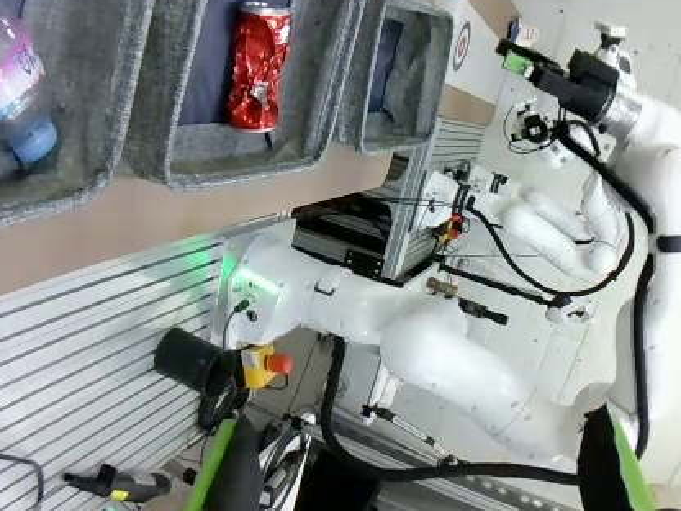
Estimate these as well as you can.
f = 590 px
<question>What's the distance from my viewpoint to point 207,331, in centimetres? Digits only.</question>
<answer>101</answer>
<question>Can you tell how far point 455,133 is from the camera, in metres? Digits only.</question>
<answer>2.32</answer>
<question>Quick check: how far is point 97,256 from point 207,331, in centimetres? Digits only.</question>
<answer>53</answer>
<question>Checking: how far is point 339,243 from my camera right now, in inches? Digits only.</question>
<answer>86</answer>
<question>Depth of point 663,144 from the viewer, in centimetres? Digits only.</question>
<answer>75</answer>
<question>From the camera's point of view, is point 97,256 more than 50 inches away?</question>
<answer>no</answer>
